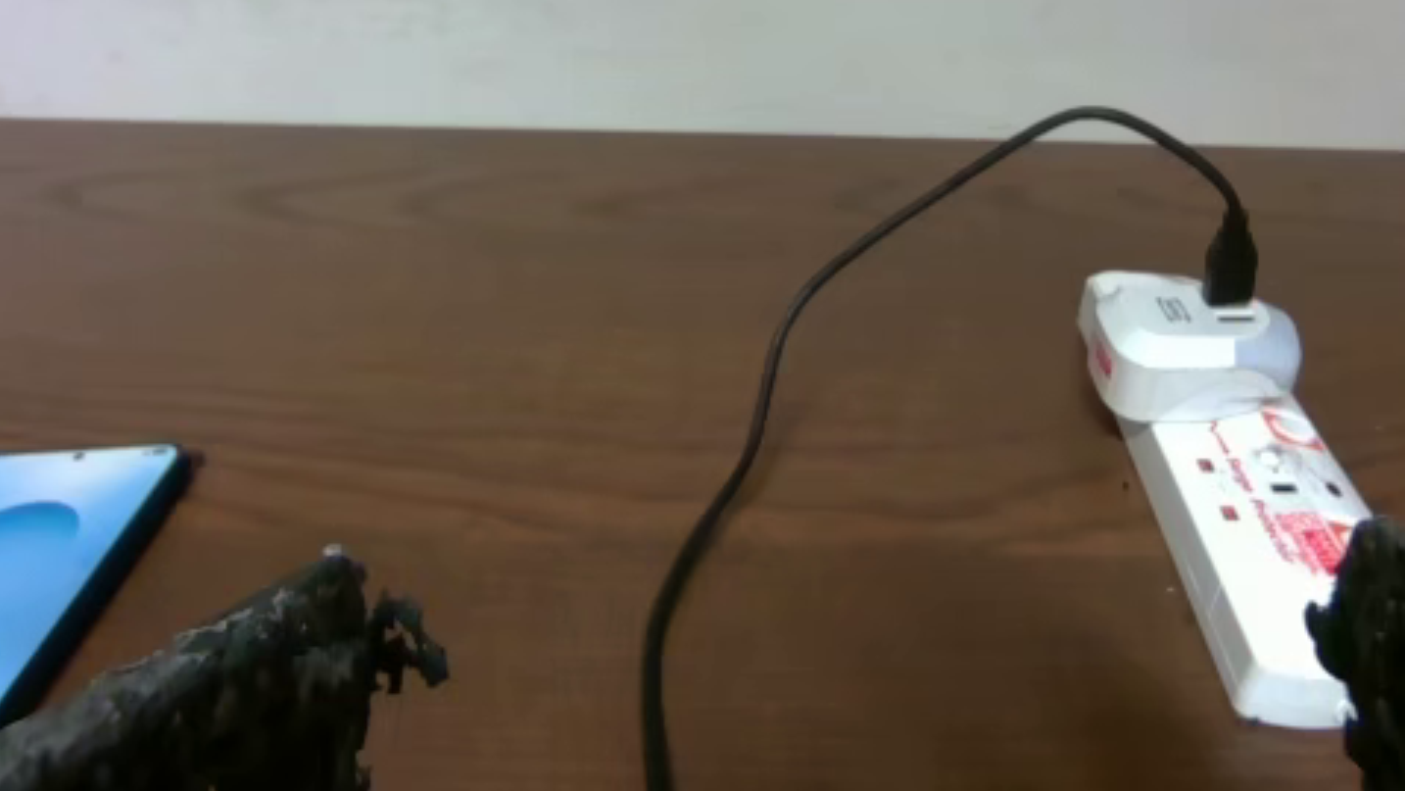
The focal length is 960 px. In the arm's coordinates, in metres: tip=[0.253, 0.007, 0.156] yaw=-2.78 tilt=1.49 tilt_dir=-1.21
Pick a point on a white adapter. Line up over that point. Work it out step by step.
White adapter: at (1256, 498)
Spot straight below the gripper: below the picture
Error right in the picture ≈ 0.138 m
Error up in the picture ≈ 0.170 m
Picture right, in the arm's axes = (cos(yaw), sin(yaw)) = (cos(-2.78), sin(-2.78)) = (-0.935, -0.354)
Picture up, in the arm's axes = (-sin(yaw), cos(yaw)) = (0.354, -0.935)
Move = error right × picture right + error up × picture up = 0.138 × (-0.935, -0.354) + 0.170 × (0.354, -0.935) = (-0.069, -0.208) m
Target = tip + move = (0.253, 0.007) + (-0.069, -0.208) = (0.184, -0.201) m
Length of the move = √((-0.069)² + (-0.208)²) = 0.219 m
Lined up to begin with (within 0.02 m)? 0.219 ≥ 0.02, so no
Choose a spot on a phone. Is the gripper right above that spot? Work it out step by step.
Phone: at (22, 545)
Spot straight below the gripper: below the picture
Error right in the picture ≈ -0.259 m
Error up in the picture ≈ 0.156 m
Picture right, in the arm's axes = (cos(yaw), sin(yaw)) = (cos(-2.78), sin(-2.78)) = (-0.935, -0.354)
Picture up, in the arm's axes = (-sin(yaw), cos(yaw)) = (0.354, -0.935)
Move = error right × picture right + error up × picture up = -0.259 × (-0.935, -0.354) + 0.156 × (0.354, -0.935) = (0.297, -0.054) m
Target = tip + move = (0.253, 0.007) + (0.297, -0.054) = (0.550, -0.047) m
Length of the move = √(0.297² + (-0.054)²) = 0.302 m
Lined up (within 0.02 m)? 0.302 ≥ 0.02, so no
